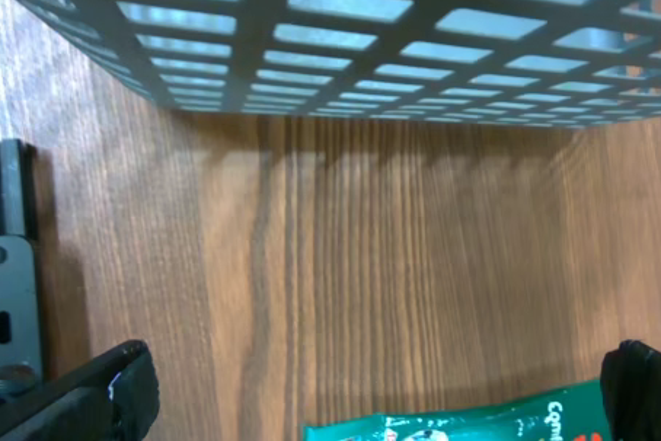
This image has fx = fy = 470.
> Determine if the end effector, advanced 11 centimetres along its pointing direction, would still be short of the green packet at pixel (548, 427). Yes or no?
yes
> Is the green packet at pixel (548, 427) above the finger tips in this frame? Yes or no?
no
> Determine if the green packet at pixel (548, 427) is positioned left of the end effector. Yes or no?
no
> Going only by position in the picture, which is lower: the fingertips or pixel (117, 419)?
pixel (117, 419)
